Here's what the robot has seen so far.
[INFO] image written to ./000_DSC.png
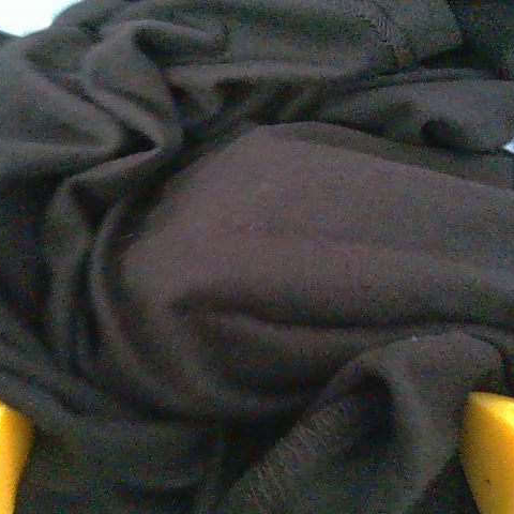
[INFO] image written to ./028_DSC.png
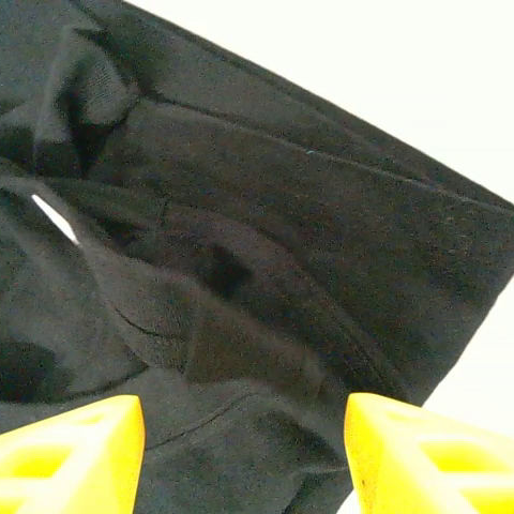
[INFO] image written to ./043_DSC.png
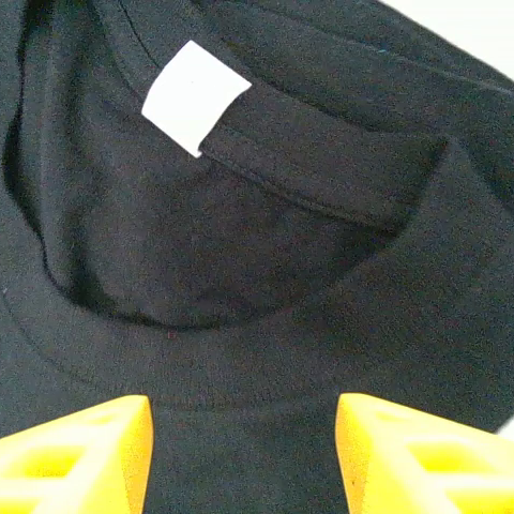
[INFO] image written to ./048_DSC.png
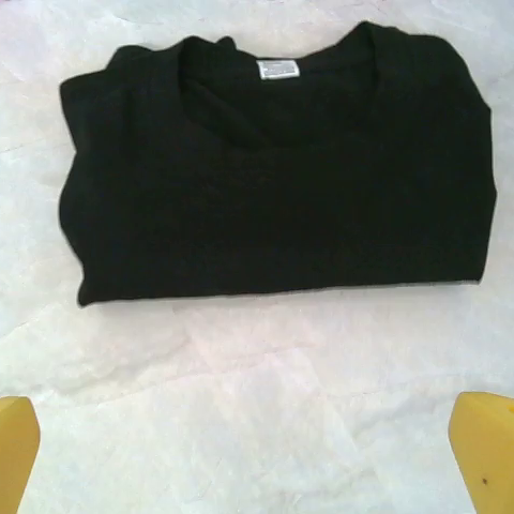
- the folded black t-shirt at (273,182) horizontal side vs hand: Right
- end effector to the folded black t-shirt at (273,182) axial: 0.18 meters
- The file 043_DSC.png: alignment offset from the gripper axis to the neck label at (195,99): 0.01 meters to the left, 0.06 meters up
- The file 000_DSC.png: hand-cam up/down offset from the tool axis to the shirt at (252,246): 0.03 meters up
